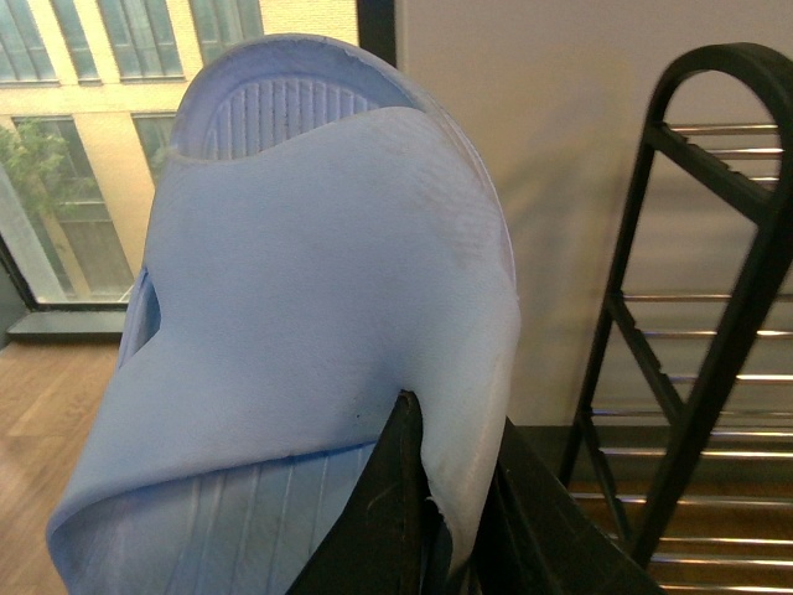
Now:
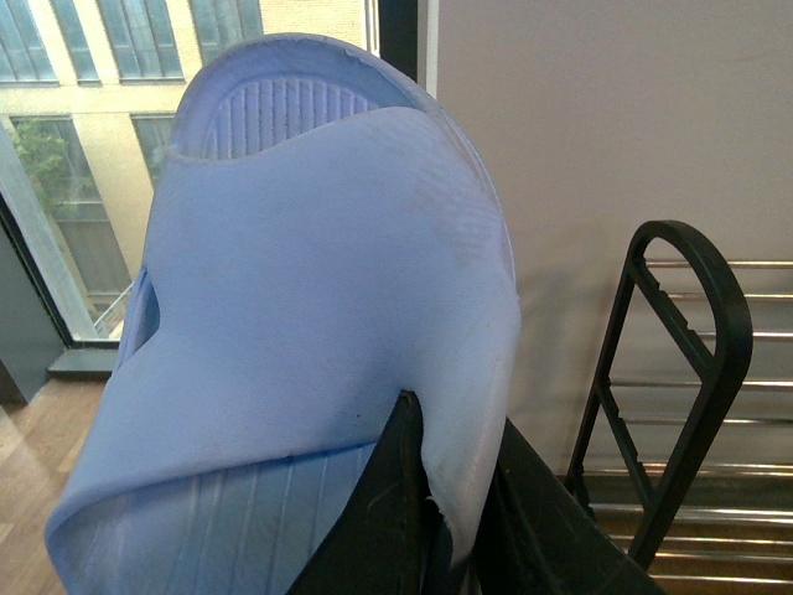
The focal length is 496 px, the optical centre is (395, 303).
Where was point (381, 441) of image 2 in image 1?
on the gripper
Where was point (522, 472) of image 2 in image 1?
on the gripper
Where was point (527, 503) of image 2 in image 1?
on the gripper
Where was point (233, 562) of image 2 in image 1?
moved
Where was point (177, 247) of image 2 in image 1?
[179, 241]
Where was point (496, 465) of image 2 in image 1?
on the gripper
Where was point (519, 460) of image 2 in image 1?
on the gripper
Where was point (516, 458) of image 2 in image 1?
on the gripper
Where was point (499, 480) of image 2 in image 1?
on the gripper
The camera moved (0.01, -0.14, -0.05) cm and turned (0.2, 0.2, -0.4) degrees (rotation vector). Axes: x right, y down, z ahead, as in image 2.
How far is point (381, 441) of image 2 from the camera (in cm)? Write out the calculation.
Match in image 1: it moves with the camera, so can't triangulate
Depth by eye ≈ 7.4 cm
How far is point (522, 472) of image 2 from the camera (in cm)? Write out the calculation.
Match in image 1: it moves with the camera, so can't triangulate
Depth by eye ≈ 6.9 cm
